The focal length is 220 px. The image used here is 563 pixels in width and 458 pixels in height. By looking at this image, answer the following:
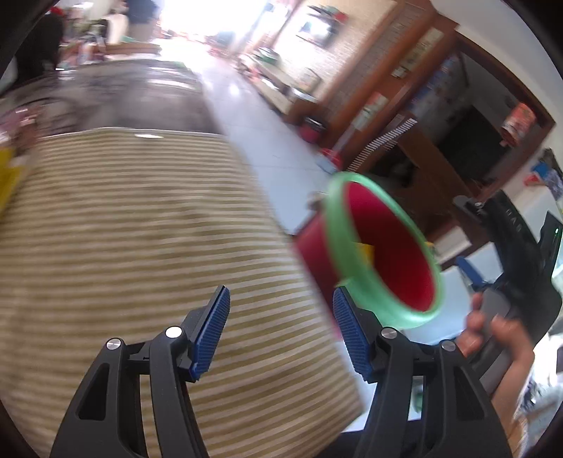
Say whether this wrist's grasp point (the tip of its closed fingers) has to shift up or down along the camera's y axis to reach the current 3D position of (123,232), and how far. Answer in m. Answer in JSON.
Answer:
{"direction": "up", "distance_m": 0.040}

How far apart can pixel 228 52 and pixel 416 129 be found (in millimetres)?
4945

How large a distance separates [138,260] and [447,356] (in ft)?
0.664

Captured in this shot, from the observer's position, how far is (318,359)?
17.7 cm

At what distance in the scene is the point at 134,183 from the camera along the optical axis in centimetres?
18.3

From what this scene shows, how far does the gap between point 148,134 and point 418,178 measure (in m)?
0.584

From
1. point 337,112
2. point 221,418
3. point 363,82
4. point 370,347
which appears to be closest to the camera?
point 370,347

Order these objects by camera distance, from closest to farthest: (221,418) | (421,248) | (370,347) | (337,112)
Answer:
(370,347) < (221,418) < (421,248) < (337,112)

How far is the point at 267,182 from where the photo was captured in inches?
61.25

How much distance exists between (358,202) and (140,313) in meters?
0.327

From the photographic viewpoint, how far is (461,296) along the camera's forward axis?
3.333 feet

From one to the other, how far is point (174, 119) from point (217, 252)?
0.773 ft

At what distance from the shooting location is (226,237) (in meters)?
0.204

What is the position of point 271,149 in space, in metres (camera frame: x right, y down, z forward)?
(-0.085, -0.799, 1.874)

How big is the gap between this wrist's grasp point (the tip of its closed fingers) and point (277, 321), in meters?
0.063

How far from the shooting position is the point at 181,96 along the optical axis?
12.70 inches

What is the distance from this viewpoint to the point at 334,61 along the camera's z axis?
6.925ft

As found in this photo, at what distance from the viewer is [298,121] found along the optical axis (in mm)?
2518

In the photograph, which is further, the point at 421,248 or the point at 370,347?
the point at 421,248

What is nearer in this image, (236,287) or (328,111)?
(236,287)

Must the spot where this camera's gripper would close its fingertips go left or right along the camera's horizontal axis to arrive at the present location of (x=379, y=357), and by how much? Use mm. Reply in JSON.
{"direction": "right", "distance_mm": 36}

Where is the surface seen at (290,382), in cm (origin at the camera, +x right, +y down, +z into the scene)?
(0.8, 12.0, 15.3)

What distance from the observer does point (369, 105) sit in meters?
1.904

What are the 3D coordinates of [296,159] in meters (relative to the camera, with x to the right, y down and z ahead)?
(0.147, -0.738, 1.972)

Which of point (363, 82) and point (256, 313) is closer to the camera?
point (256, 313)

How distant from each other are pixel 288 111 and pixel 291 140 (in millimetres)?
523

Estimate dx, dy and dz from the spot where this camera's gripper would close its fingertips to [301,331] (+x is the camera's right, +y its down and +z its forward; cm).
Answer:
(1.9, 5.0, 5.6)
